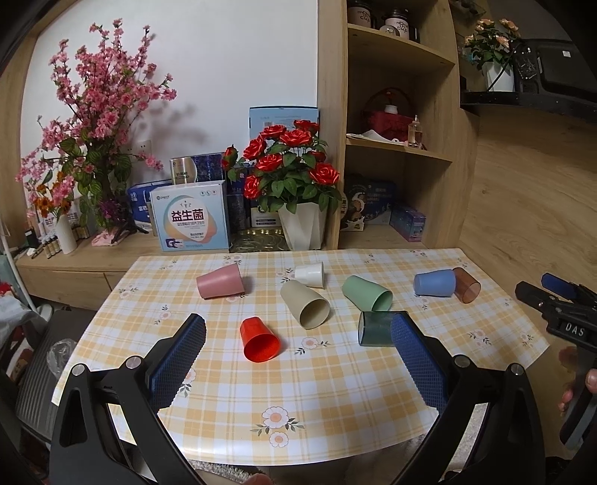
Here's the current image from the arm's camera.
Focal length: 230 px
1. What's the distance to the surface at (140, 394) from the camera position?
0.05 meters
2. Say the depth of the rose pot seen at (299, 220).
0.70 meters
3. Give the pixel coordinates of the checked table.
(317, 392)
